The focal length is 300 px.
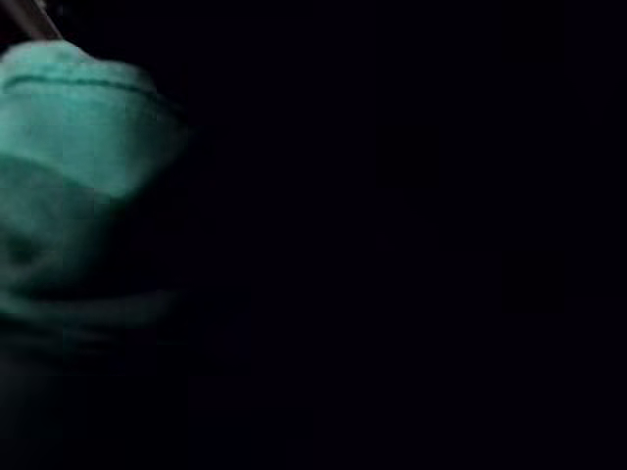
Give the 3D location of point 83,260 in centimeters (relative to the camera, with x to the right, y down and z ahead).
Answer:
(-5.8, 0.4, 7.2)

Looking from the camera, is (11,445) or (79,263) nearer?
(11,445)

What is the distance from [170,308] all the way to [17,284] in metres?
0.033

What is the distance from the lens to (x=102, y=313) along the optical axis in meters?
0.071

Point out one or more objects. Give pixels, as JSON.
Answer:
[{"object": "soft teal cloth", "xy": [79, 147]}]

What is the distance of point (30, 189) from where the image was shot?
0.070 m

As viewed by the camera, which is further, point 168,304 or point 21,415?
point 168,304

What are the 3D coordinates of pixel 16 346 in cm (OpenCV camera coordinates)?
(-6.3, 2.1, 6.1)

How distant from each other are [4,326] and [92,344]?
0.018 m

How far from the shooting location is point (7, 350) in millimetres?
60

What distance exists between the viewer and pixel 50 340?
64 millimetres

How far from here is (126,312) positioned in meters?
0.071

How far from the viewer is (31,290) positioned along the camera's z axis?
0.068 m

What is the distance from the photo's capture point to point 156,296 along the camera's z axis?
76mm

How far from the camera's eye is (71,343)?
0.065m
